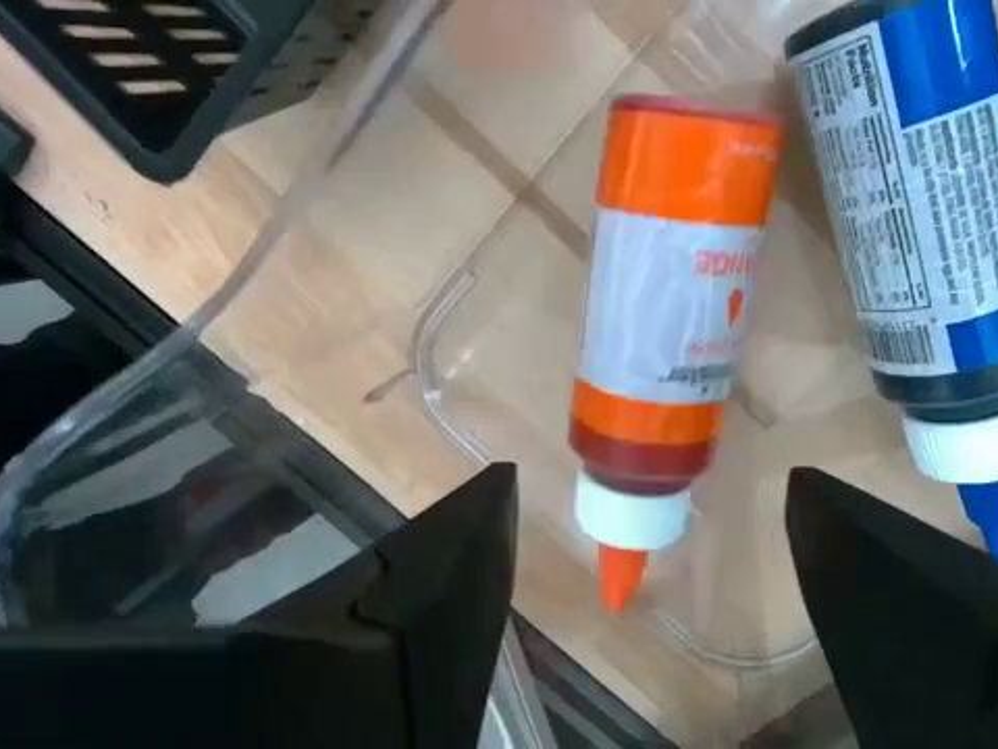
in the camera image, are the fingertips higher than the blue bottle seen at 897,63 No.
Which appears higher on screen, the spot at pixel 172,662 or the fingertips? The fingertips are higher in the picture.
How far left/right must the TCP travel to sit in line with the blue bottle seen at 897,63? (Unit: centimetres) The side offset from the fingertips to the blue bottle seen at 897,63 works out to 4.1 centimeters to the right.
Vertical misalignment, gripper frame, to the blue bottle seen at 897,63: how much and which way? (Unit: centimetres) Aligning the fingers with the blue bottle seen at 897,63, as seen in the wrist camera, takes a vertical move of 6.6 centimeters up.
